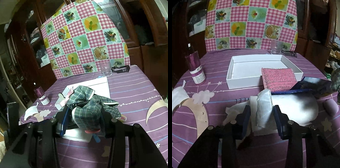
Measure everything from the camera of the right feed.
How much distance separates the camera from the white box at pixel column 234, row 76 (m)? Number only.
0.298

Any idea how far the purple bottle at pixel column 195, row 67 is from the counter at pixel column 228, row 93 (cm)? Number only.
16.4

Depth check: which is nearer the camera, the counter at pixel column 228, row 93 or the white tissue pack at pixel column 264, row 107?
white tissue pack

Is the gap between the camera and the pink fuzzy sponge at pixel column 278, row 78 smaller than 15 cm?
Nope.

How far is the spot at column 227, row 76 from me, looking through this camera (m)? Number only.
0.232

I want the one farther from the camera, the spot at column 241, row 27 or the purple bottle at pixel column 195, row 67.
spot at column 241, row 27

